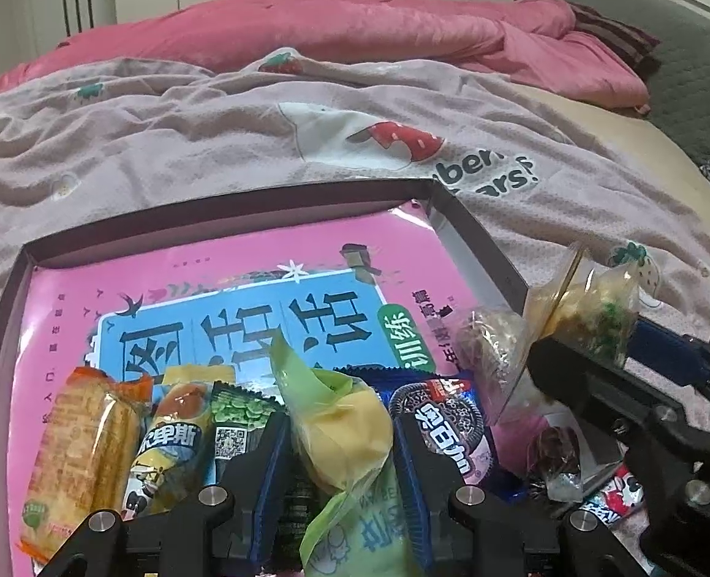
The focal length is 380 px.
distance from camera to the point at (38, 288)? I need it in centimeters. Answer in a sentence. -> The point at (38, 288) is at a depth of 18.2 centimeters.
So how far is the point at (257, 90) from the point at (599, 141)? I need it in centimeters. Answer in a sentence. -> The distance from the point at (257, 90) to the point at (599, 141) is 44.3 centimeters.
How far off is the point at (256, 307) from whoever took this picture? I need it in centimeters. Answer in a sentence. -> Along the camera's viewing axis, the point at (256, 307) is 20.3 centimeters out.
